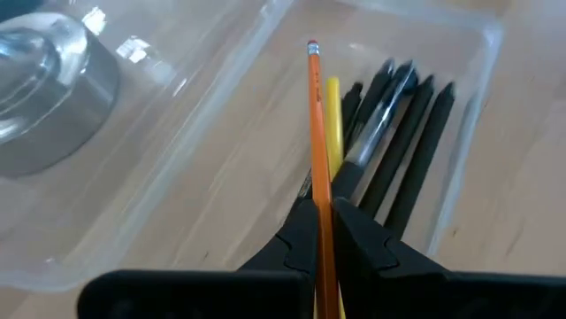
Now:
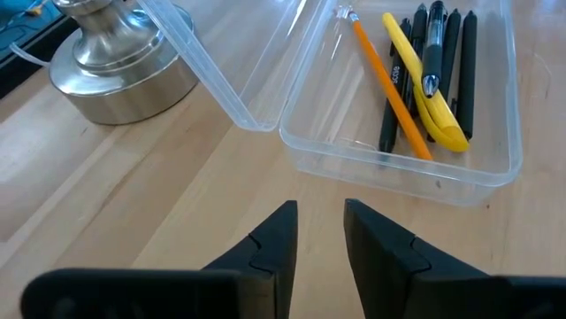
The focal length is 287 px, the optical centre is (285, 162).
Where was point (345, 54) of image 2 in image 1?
[269, 118]
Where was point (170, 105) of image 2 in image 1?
[49, 162]
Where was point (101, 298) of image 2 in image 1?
on the gripper
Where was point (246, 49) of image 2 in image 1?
[158, 87]
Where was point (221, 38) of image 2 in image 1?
[138, 65]
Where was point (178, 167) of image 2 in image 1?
[27, 258]
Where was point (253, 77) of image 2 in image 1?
[150, 136]
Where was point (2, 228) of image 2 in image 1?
out of view
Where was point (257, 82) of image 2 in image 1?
[152, 145]
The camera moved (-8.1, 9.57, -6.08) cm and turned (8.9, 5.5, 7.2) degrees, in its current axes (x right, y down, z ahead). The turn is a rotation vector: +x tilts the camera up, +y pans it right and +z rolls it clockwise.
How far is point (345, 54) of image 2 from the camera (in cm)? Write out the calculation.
Same point in image 1: (269, 118)
Lens distortion: small
With the camera's turn undone = (269, 118) rotated by (-8.9, -5.5, -7.2) degrees = (239, 167)
Parallax in y = 167 − 54 = 113 px
Pixels from centre = 167 − 162 = 5 px
Depth = (focal length × move down − pixels from centre × move ahead) ÷ parallax = (287 × 9.57 − 5 × (-6.08)) ÷ 113 = (2746.59 − (-30.4)) ÷ 113 = 2776.99 ÷ 113 = 24.6 cm
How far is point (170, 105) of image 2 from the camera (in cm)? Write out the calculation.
Same point in image 1: (49, 162)
Lens distortion: small
With the camera's turn undone = (49, 162) rotated by (-8.9, -5.5, -7.2) degrees = (-2, 244)
Parallax in x = -2 − 170 = -172 px
Pixels from centre = -2 − 285 = -287 px
Depth = (focal length × move right − pixels from centre × move ahead) ÷ parallax = (287 × (-8.1) − (-287) × (-6.08)) ÷ (-172) = (-2324.7 − 1744.96) ÷ (-172) = -4069.66 ÷ (-172) = 23.7 cm
